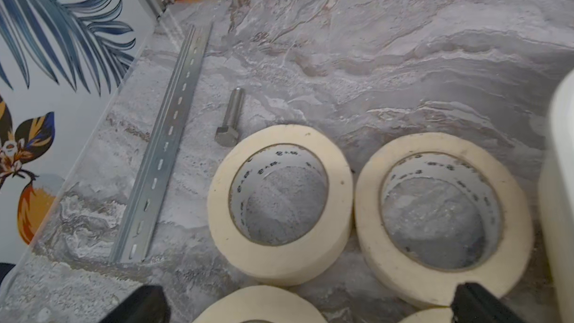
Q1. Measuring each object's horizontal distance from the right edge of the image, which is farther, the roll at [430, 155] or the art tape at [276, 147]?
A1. The art tape

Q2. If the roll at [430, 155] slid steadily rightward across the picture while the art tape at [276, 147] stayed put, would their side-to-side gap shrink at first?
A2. No

